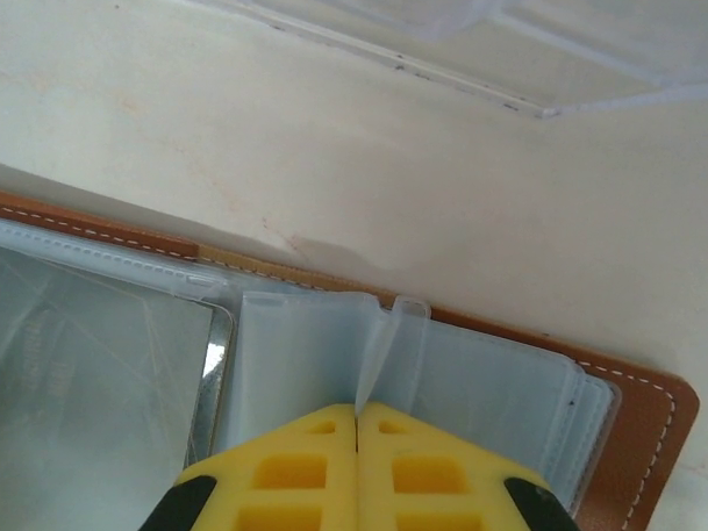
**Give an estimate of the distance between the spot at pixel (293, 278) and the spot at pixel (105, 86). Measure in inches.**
2 inches

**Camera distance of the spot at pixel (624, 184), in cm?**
9 centimeters

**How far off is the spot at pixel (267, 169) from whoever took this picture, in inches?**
4 inches

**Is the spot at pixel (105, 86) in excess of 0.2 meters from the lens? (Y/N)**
N

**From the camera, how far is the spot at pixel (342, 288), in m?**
0.09 meters

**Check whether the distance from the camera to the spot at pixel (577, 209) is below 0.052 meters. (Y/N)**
N

